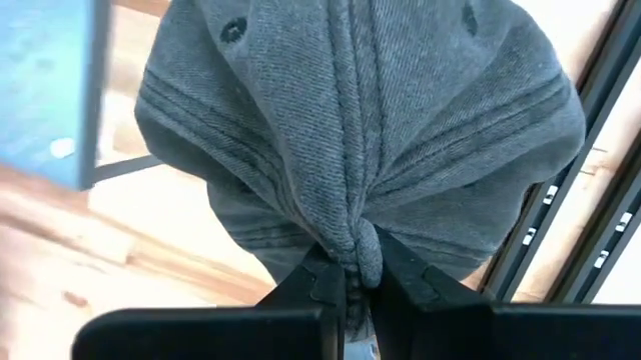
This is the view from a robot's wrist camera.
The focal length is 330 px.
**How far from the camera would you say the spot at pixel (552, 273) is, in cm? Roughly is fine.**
26 cm

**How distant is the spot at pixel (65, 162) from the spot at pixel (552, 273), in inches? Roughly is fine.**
19 in

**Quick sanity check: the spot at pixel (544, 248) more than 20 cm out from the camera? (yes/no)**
yes

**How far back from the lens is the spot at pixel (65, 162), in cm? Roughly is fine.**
34 cm

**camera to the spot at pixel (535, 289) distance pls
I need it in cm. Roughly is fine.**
27 cm

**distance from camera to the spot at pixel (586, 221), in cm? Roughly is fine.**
24 cm

